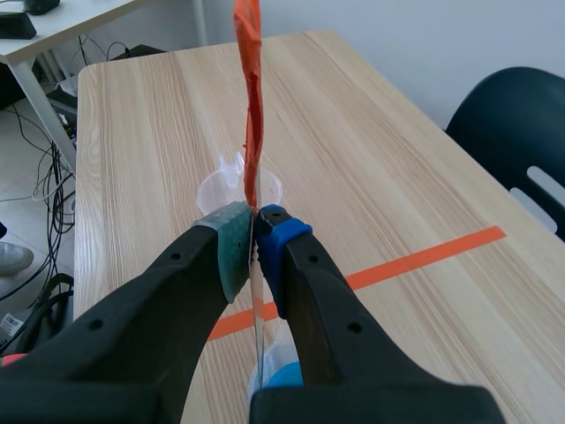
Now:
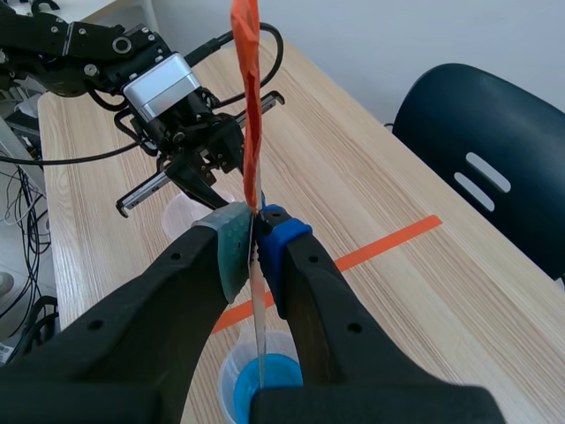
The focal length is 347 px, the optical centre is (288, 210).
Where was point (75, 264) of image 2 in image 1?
[97, 237]
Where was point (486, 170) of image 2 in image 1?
[550, 188]
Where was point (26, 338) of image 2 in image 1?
[37, 314]
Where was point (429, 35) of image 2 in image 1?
[490, 42]
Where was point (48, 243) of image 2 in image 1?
[71, 223]
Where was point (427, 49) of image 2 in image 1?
[486, 57]
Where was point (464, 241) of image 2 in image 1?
[533, 259]
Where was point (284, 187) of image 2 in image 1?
[329, 180]
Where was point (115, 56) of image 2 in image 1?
out of view
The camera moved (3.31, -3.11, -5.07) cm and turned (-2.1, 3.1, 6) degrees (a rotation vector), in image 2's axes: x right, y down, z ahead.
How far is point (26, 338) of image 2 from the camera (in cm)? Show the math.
Same point in image 1: (37, 314)
Lens distortion: small
Corrected for the turn = (37, 314) rotated by (2.1, -3.1, -6) degrees = (23, 332)
Disparity in y = 332 - 338 = -6 px, too small to triangulate
Estimated depth ~ 57.2 cm
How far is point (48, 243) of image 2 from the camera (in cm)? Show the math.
Same point in image 1: (71, 223)
Lens distortion: small
Corrected for the turn = (71, 223) rotated by (2.1, -3.1, -6) degrees = (46, 235)
Disparity in y = 235 - 243 = -8 px, too small to triangulate
Estimated depth ~ 113.4 cm
